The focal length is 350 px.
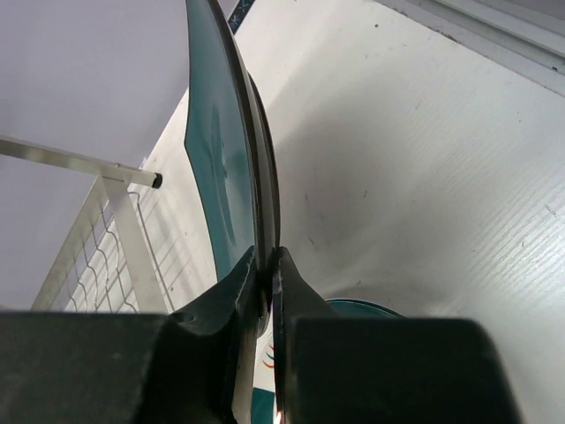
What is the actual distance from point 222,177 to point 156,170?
366 millimetres

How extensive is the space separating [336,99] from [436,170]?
0.388 ft

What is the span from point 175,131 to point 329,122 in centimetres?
27.7

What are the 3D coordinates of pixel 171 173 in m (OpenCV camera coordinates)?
(-0.158, -0.062, 0.492)

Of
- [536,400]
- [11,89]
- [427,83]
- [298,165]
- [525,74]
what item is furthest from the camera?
[11,89]

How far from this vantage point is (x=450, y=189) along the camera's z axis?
0.772 ft

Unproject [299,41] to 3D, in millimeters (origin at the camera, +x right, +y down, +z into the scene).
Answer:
(18, -183, 359)

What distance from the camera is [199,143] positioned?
0.214m

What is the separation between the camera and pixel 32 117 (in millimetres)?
462

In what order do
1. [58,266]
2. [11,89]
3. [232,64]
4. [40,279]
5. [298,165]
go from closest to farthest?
[232,64], [298,165], [11,89], [58,266], [40,279]

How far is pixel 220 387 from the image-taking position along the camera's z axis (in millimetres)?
60

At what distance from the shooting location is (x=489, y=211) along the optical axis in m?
0.217

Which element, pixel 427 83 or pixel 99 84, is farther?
pixel 99 84

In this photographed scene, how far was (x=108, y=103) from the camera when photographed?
49.1cm

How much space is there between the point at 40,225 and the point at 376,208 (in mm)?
574

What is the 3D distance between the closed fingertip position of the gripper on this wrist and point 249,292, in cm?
5.4

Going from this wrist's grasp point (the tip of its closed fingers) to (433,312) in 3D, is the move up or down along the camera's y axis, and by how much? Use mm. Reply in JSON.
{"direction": "down", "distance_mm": 47}

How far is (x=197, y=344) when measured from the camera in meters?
0.044

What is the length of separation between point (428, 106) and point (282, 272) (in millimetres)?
206

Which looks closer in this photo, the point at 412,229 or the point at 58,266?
the point at 412,229

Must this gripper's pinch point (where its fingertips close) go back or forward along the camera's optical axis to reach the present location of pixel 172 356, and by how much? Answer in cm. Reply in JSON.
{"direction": "back", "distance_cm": 10.8}

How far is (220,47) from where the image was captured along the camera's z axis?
13.5cm

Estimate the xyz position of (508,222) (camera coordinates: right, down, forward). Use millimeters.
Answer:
(138, 3, 209)

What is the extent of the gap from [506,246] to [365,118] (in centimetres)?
14.6

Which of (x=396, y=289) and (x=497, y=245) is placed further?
(x=396, y=289)

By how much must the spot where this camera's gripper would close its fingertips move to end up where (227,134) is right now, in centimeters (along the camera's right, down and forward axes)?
(-2.1, -5.7, 1.9)

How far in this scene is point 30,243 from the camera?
1.943 ft
